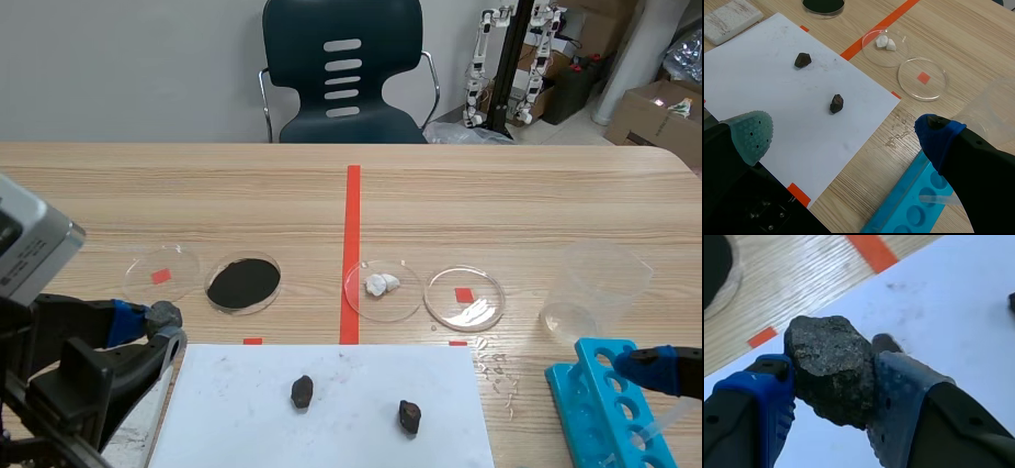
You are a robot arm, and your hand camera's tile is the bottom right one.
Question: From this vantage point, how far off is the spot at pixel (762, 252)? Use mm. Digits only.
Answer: 327

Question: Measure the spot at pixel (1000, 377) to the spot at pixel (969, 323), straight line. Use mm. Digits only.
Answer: 43

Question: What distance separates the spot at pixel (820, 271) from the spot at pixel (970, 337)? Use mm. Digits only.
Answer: 114

